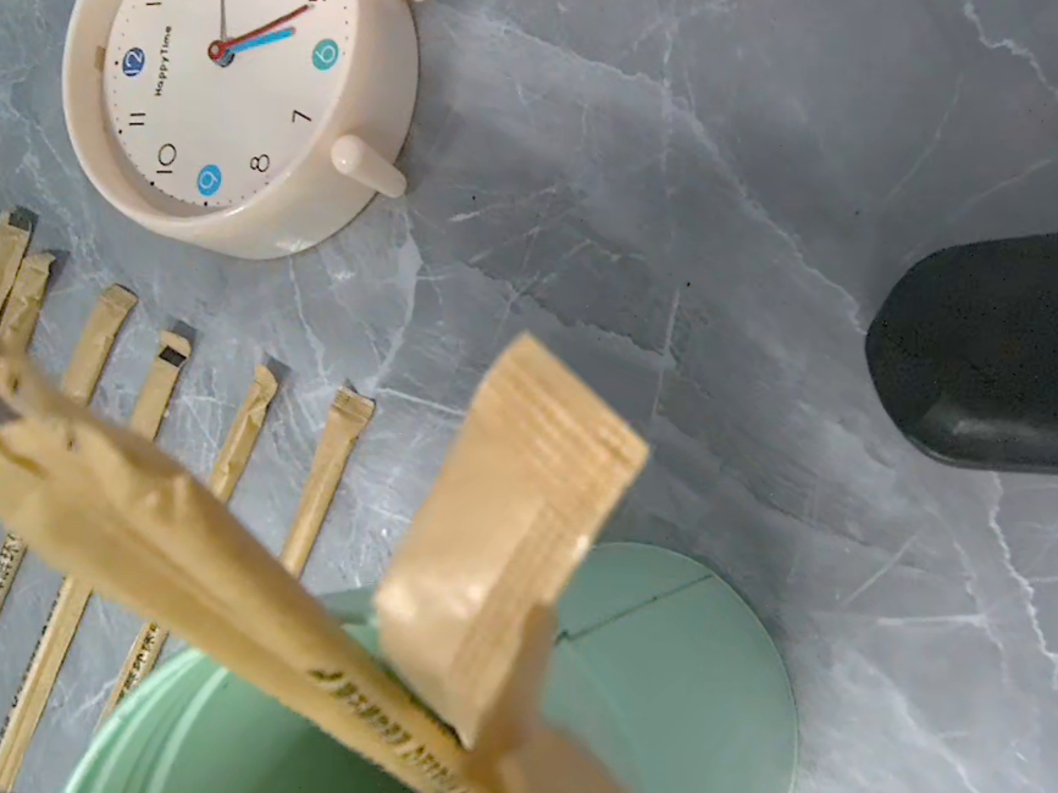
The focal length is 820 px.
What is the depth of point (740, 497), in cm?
25.3
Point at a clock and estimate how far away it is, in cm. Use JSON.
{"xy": [241, 33], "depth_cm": 28.7}
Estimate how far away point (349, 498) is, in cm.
29.0
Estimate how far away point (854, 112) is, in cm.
25.5
